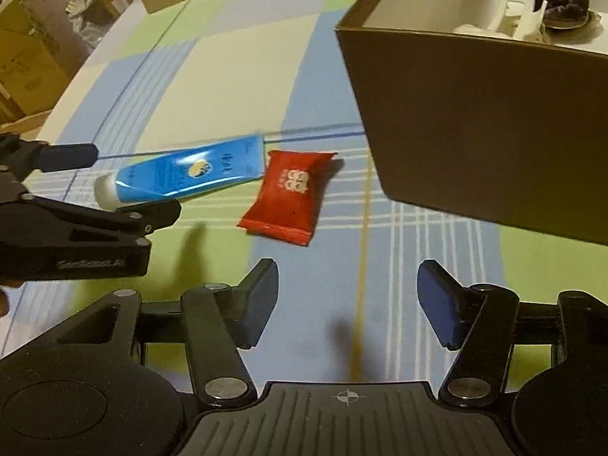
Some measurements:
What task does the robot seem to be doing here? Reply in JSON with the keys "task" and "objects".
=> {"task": "picking up small items from a table, possibly to put them in a box", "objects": ["red packet", "blue tube", "brown box"]}
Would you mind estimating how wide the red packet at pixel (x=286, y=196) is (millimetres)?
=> About 38 millimeters
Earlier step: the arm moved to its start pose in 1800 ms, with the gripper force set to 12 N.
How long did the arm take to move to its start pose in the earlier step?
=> The arm took 1800 ms to move to its start pose.
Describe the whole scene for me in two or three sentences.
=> A table is covered with a cloth in blue, green and cream checks, and a red packet lies on it next to a blue tube with a white cap. A brown open box with some items inside stands at the upper right. Black gripper parts show along the bottom, and another black gripper reaches in from the left.
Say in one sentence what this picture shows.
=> A robot's gripper is over a checked cloth with a small red packet, a blue tube and a brown box on it.
